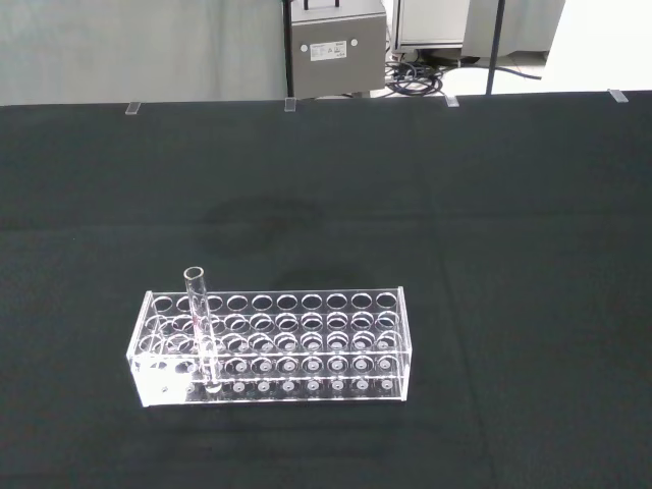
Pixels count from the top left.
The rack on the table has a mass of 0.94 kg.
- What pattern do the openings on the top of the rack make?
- The round openings are arranged in a regular grid of rows.
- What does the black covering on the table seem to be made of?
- Fabric
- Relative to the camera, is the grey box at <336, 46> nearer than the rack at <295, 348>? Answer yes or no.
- no
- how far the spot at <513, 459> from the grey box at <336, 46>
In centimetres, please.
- 174.8 centimeters
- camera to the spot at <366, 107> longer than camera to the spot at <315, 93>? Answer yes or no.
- no
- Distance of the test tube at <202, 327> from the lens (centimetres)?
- 55.0 centimeters
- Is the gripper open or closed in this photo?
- No gripper is visible
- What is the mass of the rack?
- 0.94 kg
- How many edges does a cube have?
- 12 edges
